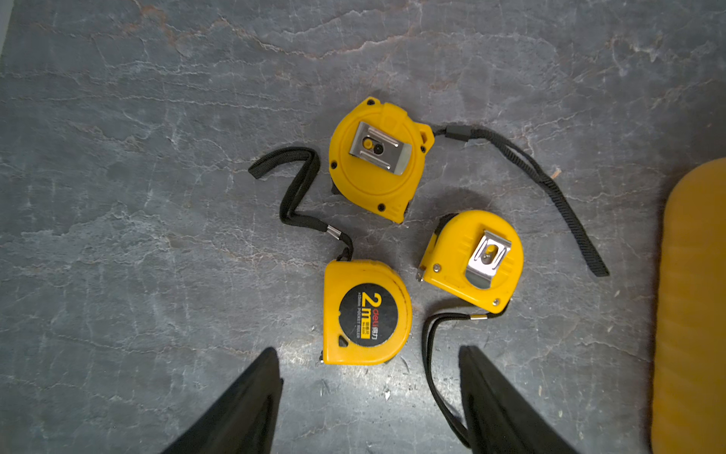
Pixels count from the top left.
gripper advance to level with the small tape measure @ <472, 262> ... 6.6 cm
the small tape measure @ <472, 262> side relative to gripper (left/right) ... right
